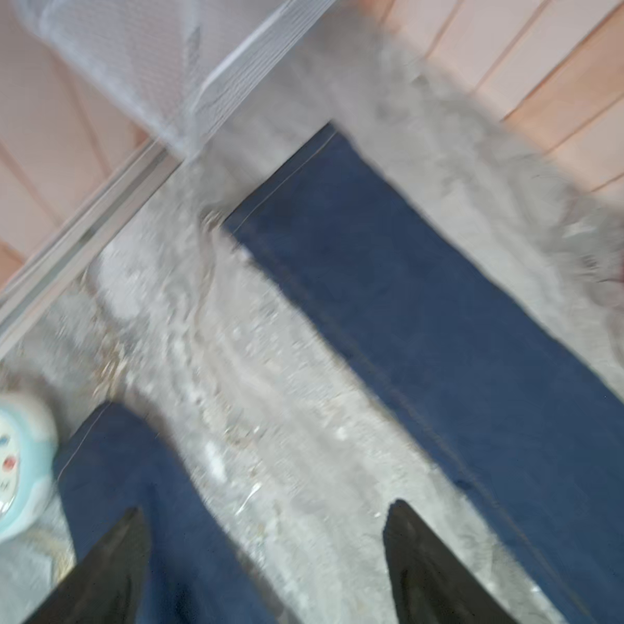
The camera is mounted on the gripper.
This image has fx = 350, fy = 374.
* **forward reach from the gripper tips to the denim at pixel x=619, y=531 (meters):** 0.146
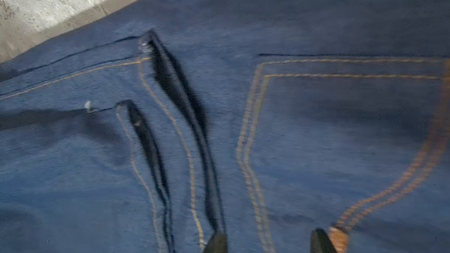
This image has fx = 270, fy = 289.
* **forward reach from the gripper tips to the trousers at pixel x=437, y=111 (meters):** 0.037
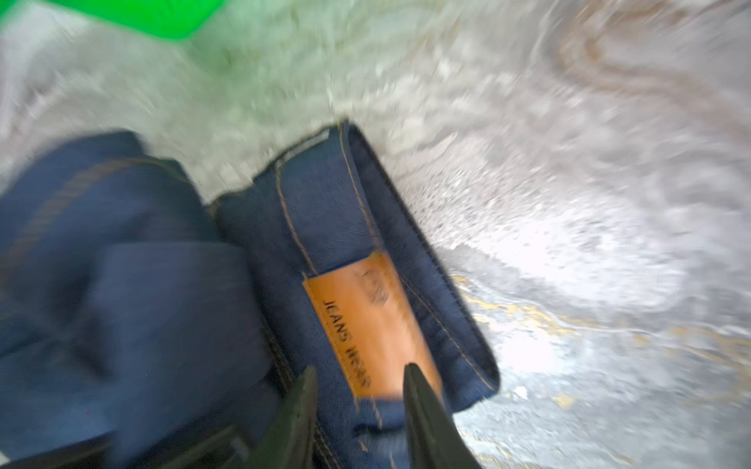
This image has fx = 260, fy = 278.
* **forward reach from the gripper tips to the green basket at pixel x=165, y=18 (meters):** 0.129
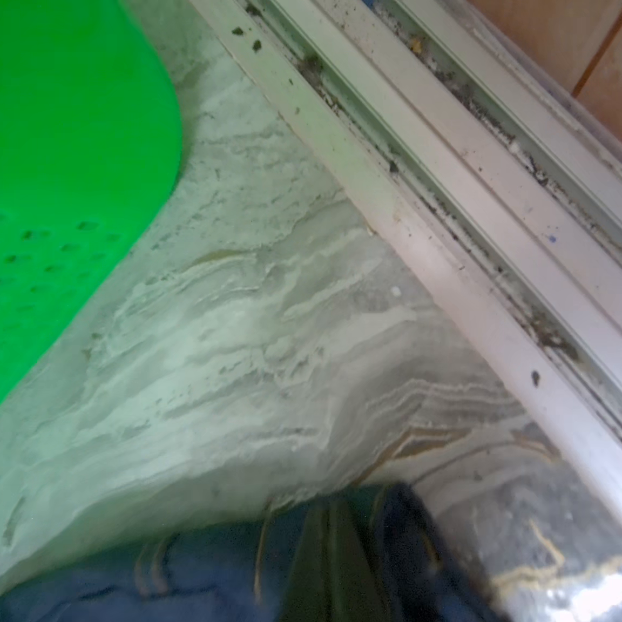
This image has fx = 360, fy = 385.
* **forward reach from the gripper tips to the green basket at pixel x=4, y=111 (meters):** 0.007
